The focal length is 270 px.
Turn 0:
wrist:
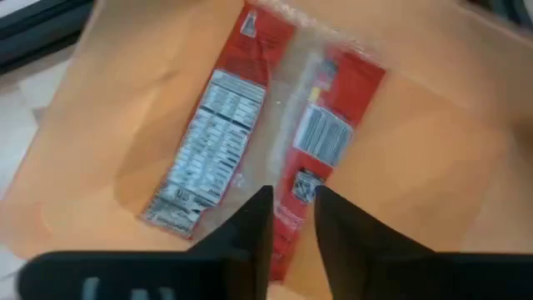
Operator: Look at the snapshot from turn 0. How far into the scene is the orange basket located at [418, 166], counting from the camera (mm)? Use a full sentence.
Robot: Judging by eye, the orange basket located at [418, 166] is 183 mm from the camera.
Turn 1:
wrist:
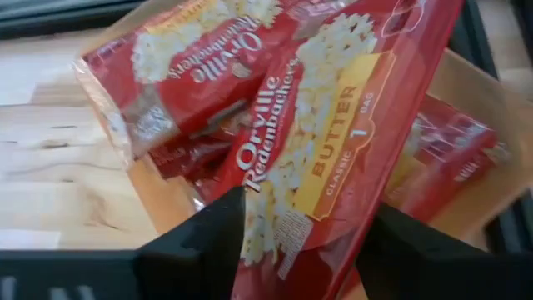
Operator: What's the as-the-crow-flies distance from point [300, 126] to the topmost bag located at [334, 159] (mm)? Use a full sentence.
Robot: The actual distance between point [300, 126] and the topmost bag located at [334, 159] is close to 21 mm.
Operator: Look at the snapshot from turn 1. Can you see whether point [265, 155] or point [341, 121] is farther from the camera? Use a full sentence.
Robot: Between point [341, 121] and point [265, 155], the one that lies farther from the camera is point [265, 155].
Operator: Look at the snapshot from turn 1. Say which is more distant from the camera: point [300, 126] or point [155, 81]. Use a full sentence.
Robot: As for point [300, 126] and point [155, 81], the farther away is point [155, 81].
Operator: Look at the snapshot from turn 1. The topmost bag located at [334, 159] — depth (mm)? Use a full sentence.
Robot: The topmost bag located at [334, 159] lies at roughly 82 mm from the camera.
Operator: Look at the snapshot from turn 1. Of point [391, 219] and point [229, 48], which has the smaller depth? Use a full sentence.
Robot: Between point [391, 219] and point [229, 48], the lens is nearest to point [391, 219].
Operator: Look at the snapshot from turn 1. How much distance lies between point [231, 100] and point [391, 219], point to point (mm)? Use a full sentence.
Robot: The distance of point [231, 100] from point [391, 219] is about 122 mm.
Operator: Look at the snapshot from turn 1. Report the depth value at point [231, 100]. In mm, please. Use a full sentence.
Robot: The photo places point [231, 100] at a depth of 170 mm.
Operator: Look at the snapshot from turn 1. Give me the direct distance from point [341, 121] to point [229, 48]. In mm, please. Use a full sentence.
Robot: The 3D distance between point [341, 121] and point [229, 48] comes to 123 mm.
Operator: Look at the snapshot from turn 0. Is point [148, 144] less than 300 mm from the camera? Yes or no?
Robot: Yes.
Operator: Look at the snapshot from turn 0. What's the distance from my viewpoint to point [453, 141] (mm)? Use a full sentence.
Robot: Point [453, 141] lies at roughly 183 mm from the camera.
